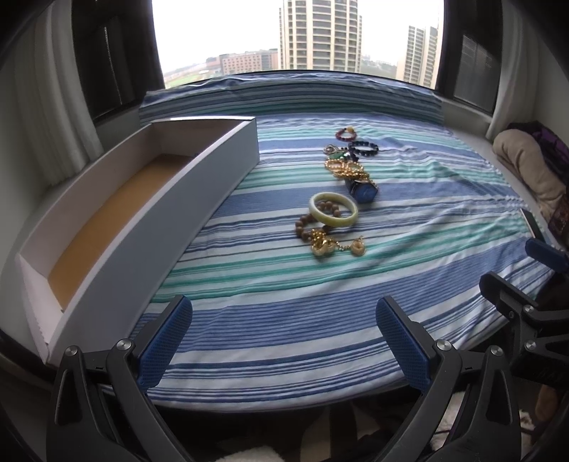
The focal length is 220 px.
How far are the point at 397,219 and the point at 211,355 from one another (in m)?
0.330

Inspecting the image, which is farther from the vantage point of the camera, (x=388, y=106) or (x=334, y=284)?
(x=388, y=106)

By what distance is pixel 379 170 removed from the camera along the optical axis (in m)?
0.419

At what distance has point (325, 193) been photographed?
347 millimetres

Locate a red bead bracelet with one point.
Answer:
[345,133]

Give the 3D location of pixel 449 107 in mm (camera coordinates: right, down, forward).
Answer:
(759, -581, 651)

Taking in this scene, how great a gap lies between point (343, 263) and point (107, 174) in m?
0.518

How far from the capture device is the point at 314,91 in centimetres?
61.7

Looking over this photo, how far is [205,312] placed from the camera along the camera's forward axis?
0.236 m

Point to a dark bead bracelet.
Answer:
[364, 147]

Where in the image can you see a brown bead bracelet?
[313,220]

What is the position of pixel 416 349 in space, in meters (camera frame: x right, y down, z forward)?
(0.052, 0.044, 0.065)

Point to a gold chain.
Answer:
[334, 244]

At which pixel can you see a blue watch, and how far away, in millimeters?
(362, 189), 334 millimeters

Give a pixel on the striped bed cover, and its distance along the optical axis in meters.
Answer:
(284, 320), 0.232 meters

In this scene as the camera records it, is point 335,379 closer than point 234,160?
Yes

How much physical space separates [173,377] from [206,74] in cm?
93.4

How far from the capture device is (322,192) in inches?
13.63

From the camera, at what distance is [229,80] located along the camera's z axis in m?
0.580

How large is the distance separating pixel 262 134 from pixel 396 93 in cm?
55.7

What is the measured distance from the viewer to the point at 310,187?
0.380 m

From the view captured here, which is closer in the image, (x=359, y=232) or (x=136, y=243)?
(x=136, y=243)

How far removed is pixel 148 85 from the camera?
0.597 meters
